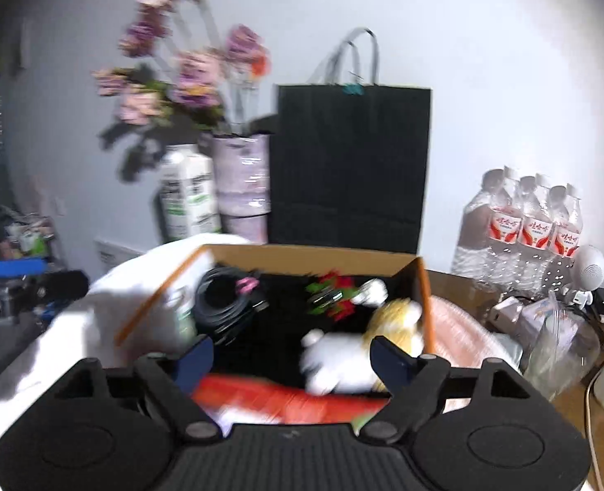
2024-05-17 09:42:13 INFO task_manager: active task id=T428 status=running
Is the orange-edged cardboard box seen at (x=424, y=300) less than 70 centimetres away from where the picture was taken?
yes
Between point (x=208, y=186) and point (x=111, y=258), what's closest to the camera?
point (x=208, y=186)
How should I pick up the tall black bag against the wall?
Lift it by its top handles.
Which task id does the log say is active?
The active task id is T428.
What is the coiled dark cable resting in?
The open box with orange edges.
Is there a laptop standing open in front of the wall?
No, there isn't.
